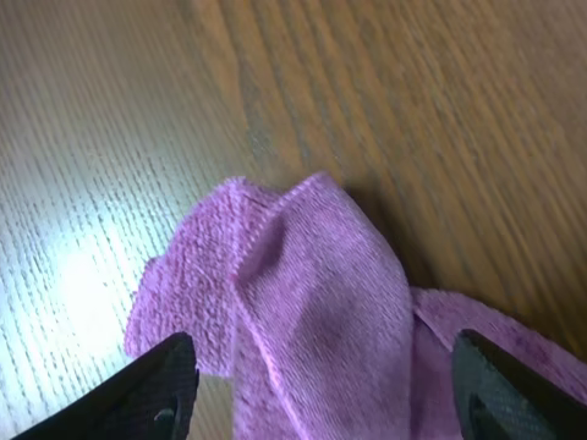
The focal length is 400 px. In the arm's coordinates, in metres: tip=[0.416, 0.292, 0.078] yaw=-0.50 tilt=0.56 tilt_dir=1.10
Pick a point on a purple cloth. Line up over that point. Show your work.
Purple cloth: at (276, 279)
Where the gripper would land: (320, 336)
Gap right in the picture ≈ -0.015 m
Gap up in the picture ≈ 0.019 m
Picture right, in the arm's axes = (cos(yaw), sin(yaw)) = (cos(-0.50), sin(-0.50)) = (0.878, -0.479)
Picture up, in the arm's axes = (-sin(yaw), cos(yaw)) = (0.479, 0.878)
Move = gap right · picture right + gap up · picture up = -0.015 · (0.878, -0.479) + 0.019 · (0.479, 0.878) = (-0.004, 0.024) m
Goal = tip + move = (0.416, 0.292) + (-0.004, 0.024) = (0.412, 0.316) m
Length of the move = √((-0.004)² + 0.024²) = 0.024 m
Lined up before moving (within 0.02 m)? 0.024 ≥ 0.02, so no
